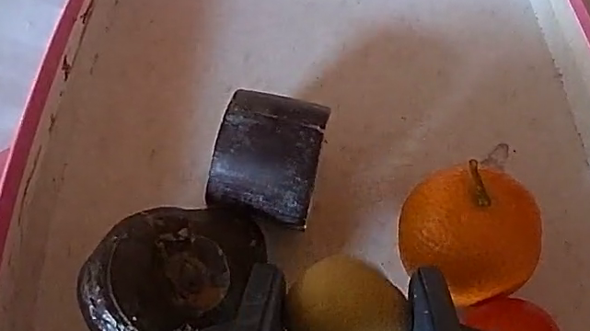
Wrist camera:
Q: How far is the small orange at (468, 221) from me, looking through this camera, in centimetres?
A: 13.3 cm
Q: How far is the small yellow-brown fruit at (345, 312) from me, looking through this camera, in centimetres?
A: 10.6 cm
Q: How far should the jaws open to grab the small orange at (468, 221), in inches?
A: 1.5 in
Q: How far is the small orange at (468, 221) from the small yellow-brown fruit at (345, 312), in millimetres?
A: 43 mm
